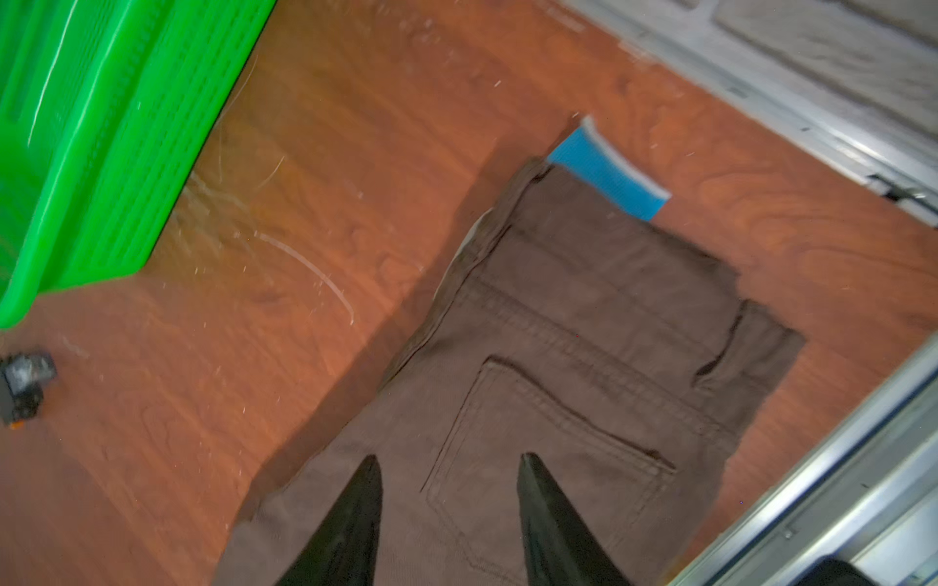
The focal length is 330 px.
Cam-frame gripper up/down to face the blue cuff at column 608, row 167 ... up
fingertip plane to the back pocket at column 558, row 421 (centimeters) ... 8
the blue cuff at column 608, row 167 horizontal side vs hand ... right
lateral move to align with the back pocket at column 558, row 421 (centimeters; use signs: + is right) ... 7
depth reading for the blue cuff at column 608, row 167 (centimeters) ... 21
